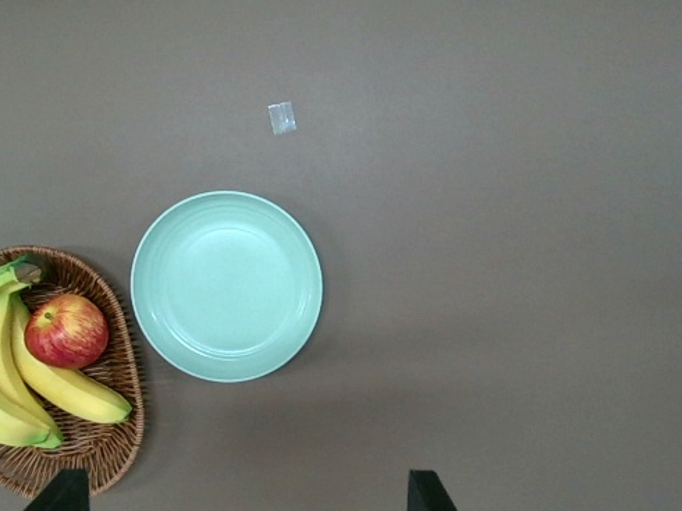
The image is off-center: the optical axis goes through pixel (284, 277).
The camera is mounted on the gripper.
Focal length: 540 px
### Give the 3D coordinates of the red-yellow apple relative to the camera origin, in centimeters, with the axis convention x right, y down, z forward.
(-20.8, 5.4, 51.8)

